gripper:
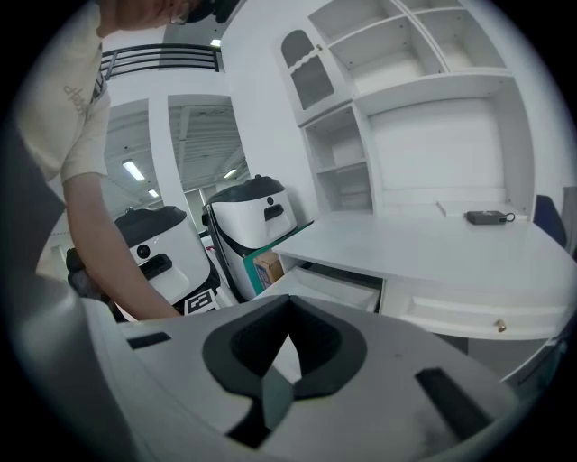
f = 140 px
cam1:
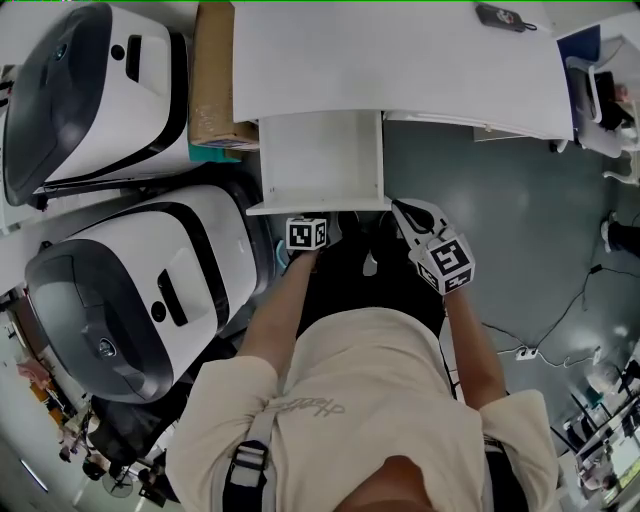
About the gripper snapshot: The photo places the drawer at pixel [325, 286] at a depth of 46.6 cm.
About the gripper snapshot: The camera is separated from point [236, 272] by 90.2 cm.
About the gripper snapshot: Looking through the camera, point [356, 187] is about 78.2 cm away.
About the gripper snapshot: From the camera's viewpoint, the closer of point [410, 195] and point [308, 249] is point [308, 249].
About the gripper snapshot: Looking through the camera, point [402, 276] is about 21.2 cm away.
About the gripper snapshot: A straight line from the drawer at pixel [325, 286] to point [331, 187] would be 56.9 cm long.
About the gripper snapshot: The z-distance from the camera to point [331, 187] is 78.3 cm.
